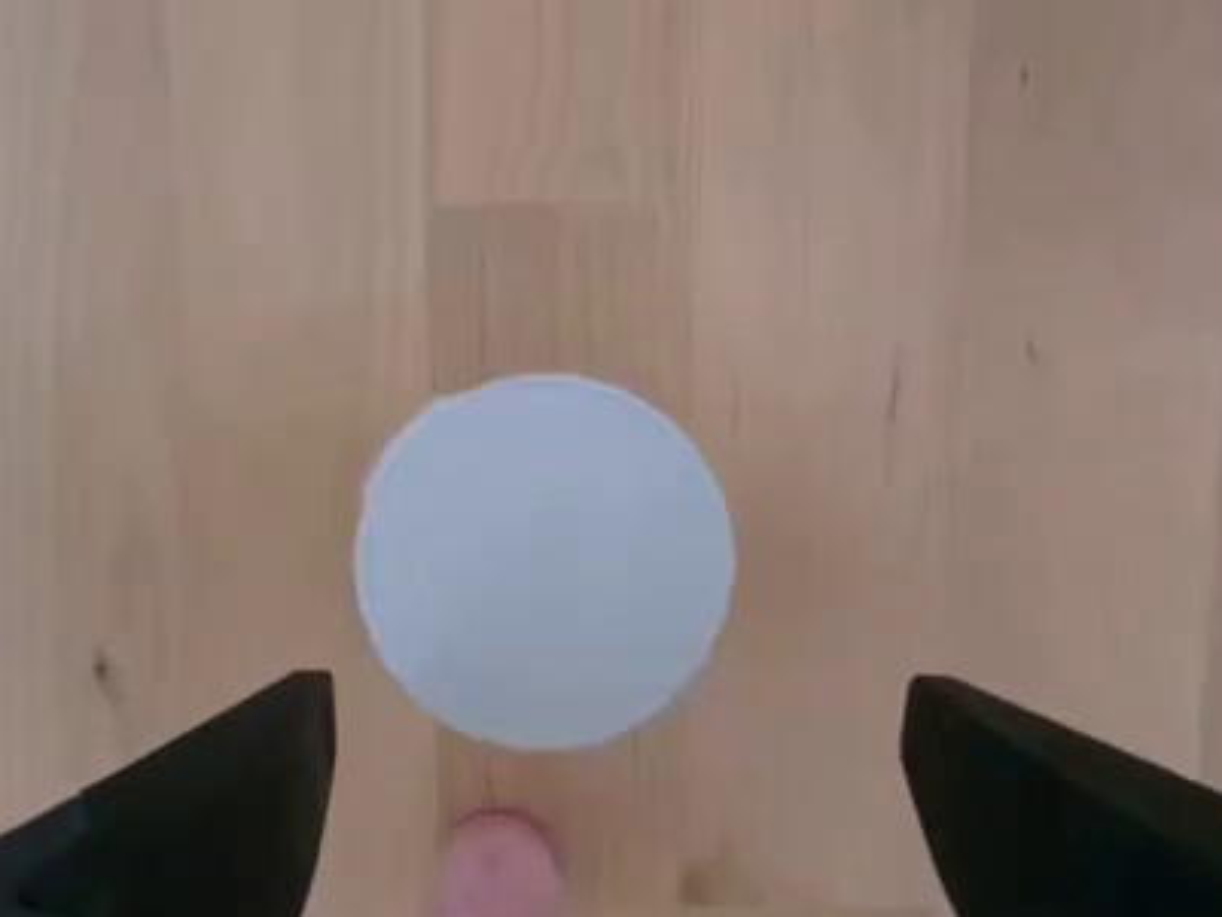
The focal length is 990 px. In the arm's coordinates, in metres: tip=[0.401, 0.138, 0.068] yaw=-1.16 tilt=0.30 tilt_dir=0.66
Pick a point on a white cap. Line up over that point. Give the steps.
White cap: pixel (547, 531)
Going straight down, the gripper lands at: (620, 698)
Offset right in the image: about -0.009 m
Offset up in the image: about 0.020 m
Image right, in the arm's axes = (cos(yaw), sin(yaw)) = (cos(-1.16), sin(-1.16)) = (0.399, -0.917)
Image up, in the arm's axes = (-sin(yaw), cos(yaw)) = (0.917, 0.399)
Move = offset right * image right + offset up * image up = -0.009 * (0.399, -0.917) + 0.020 * (0.917, 0.399) = (0.015, 0.016) m
New position = tip + move = (0.401, 0.138) + (0.015, 0.016) = (0.416, 0.154) m
Length of the move = sqrt(0.015^2 + 0.016^2) = 0.022 m
Lined up before moving (within 0.02 m)? 0.022 >= 0.02, so no
